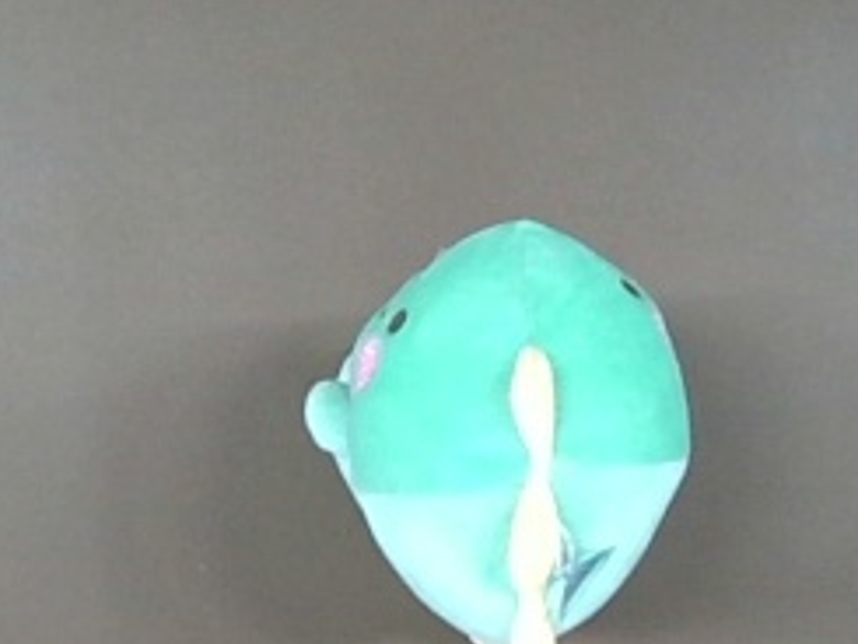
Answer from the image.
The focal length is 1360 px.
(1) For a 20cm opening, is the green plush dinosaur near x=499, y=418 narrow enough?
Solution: Yes
